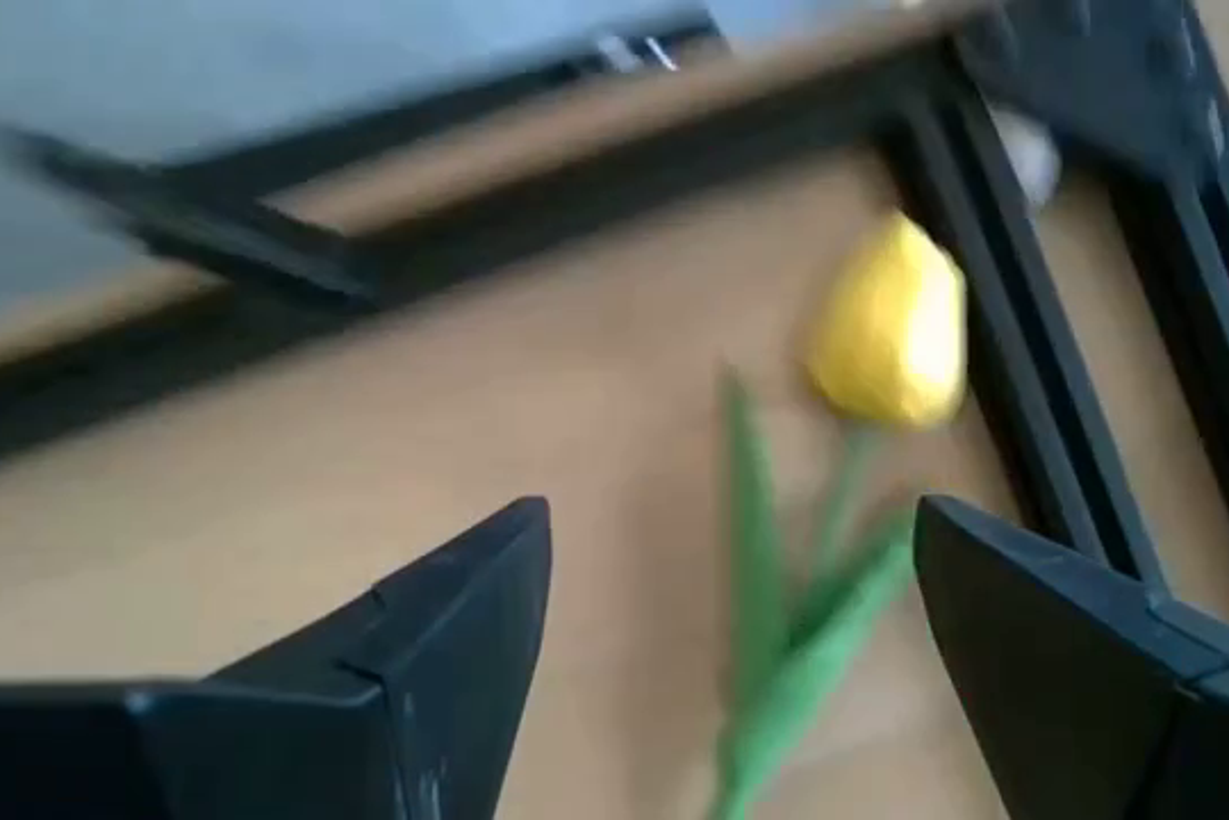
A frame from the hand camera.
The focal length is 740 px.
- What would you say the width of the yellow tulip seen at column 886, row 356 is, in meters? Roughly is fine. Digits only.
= 0.04
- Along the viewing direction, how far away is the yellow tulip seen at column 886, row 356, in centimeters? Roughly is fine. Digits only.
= 19
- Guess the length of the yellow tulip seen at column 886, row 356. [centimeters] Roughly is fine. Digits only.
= 5
